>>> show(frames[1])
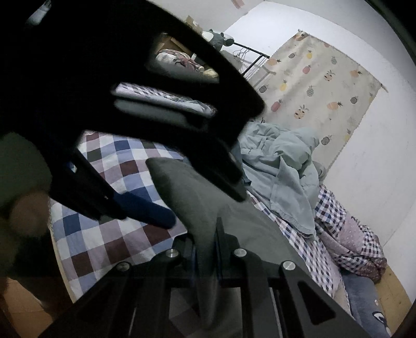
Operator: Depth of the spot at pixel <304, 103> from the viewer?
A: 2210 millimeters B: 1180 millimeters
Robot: B
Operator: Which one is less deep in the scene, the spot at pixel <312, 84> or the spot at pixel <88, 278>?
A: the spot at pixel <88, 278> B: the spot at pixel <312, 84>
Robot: A
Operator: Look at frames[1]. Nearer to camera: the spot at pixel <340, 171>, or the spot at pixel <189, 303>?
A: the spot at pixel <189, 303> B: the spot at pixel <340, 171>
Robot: A
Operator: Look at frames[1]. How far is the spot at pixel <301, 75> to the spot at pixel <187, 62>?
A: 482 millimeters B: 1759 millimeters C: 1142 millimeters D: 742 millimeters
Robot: C
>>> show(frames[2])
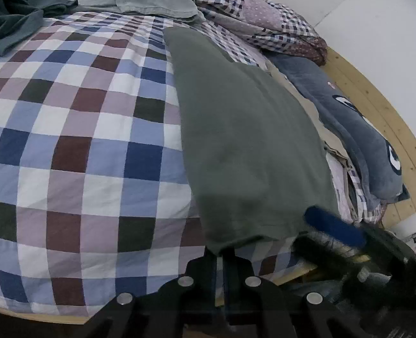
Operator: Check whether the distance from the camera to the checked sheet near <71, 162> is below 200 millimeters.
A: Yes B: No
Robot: A
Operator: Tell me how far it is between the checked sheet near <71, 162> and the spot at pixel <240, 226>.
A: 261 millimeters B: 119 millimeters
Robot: B
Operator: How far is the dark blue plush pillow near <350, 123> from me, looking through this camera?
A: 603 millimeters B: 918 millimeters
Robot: A
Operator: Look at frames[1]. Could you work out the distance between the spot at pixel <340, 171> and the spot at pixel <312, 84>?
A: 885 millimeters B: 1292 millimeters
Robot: A
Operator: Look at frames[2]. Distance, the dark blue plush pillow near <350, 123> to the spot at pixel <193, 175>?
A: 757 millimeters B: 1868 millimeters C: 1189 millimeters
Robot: A
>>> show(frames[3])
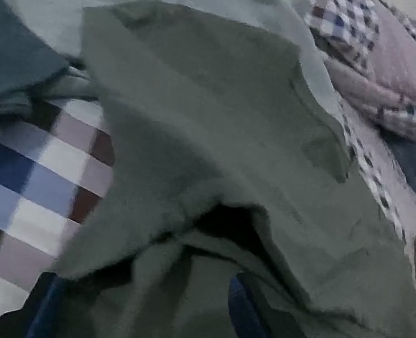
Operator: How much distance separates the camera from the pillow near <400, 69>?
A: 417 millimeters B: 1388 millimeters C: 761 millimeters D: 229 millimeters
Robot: C
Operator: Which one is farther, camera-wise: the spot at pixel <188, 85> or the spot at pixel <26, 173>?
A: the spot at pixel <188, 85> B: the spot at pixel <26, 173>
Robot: A
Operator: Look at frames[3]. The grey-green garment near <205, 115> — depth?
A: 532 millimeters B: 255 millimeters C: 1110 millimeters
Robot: B
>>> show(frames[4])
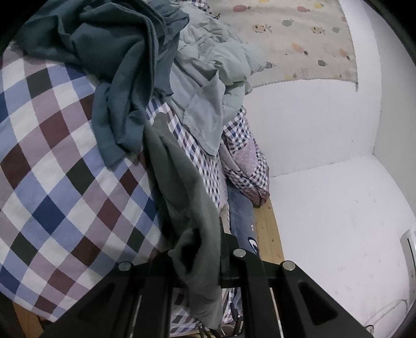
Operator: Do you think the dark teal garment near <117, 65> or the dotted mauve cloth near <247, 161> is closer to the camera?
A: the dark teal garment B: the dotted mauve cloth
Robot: A
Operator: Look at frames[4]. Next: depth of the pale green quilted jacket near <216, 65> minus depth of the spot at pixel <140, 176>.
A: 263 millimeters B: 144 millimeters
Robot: A
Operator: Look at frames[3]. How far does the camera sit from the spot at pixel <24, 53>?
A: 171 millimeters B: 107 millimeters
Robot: A
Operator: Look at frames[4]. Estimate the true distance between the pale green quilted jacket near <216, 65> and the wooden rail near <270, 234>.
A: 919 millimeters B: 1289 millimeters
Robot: B
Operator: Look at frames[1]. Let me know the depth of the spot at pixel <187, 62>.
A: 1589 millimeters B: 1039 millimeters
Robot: B
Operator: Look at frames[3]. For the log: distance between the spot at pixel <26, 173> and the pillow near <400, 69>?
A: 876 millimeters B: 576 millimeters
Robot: A
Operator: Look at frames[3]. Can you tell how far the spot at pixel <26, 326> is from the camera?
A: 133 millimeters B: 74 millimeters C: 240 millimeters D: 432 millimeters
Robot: B
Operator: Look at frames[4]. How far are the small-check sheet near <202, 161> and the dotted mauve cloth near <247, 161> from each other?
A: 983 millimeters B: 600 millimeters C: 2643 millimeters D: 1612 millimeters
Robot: B
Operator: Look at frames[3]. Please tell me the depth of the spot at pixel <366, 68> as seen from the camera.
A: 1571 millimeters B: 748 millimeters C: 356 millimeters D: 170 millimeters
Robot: B
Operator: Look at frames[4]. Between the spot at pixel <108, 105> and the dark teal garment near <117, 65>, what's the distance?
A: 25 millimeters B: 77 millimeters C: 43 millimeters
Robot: C
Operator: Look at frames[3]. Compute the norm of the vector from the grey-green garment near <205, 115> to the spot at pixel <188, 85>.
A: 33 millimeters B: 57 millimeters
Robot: A
